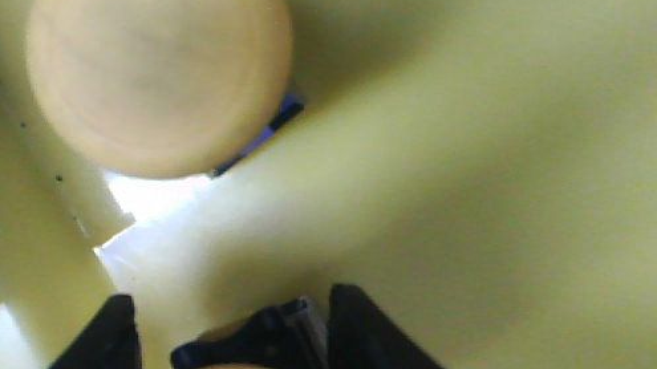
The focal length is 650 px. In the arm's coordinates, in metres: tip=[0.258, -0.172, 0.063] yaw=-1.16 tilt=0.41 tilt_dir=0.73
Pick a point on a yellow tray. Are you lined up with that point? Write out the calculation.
Yellow tray: at (463, 171)
Going straight down, the gripper lands at: (240, 341)
Error right in the picture ≈ 0.050 m
Error up in the picture ≈ 0.030 m
Picture right, in the arm's axes = (cos(yaw), sin(yaw)) = (cos(-1.16), sin(-1.16)) = (0.399, -0.917)
Picture up, in the arm's axes = (-sin(yaw), cos(yaw)) = (0.917, 0.399)
Move = error right × picture right + error up × picture up = 0.050 × (0.399, -0.917) + 0.030 × (0.917, 0.399) = (0.047, -0.034) m
Goal = tip + move = (0.258, -0.172) + (0.047, -0.034) = (0.305, -0.206) m
Distance to move = √(0.047² + (-0.034)²) = 0.058 m
Lined up (within 0.02 m)? 0.058 ≥ 0.02, so no
